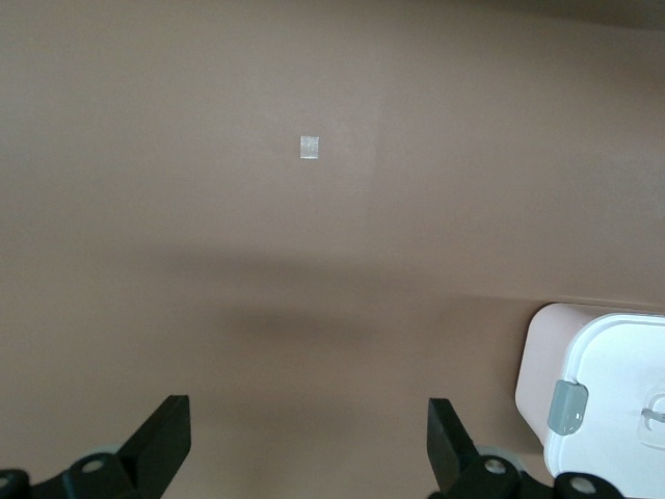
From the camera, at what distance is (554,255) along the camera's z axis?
1.961ft

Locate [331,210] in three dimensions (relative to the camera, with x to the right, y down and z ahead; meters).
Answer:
(-0.005, -0.061, 0.562)

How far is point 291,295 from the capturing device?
0.580 m

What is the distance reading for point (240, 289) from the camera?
573 mm

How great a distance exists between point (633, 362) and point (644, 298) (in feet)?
0.660

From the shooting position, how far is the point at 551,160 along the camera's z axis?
1.874ft

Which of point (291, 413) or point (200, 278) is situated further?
point (291, 413)

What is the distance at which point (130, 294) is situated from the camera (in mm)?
563

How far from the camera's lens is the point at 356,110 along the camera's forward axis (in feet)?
1.770

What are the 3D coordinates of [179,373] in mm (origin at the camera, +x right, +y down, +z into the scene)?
(-230, 176, 589)

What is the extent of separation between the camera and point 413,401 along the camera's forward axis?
62.6cm

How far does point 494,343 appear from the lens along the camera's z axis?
2.025 ft

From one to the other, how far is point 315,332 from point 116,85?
42.3cm

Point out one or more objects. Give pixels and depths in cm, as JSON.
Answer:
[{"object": "box", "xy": [582, 385], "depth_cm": 47.5}]

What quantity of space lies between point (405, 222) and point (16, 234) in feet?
1.742

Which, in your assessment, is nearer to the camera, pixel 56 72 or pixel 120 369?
pixel 56 72

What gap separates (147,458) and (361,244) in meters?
0.472
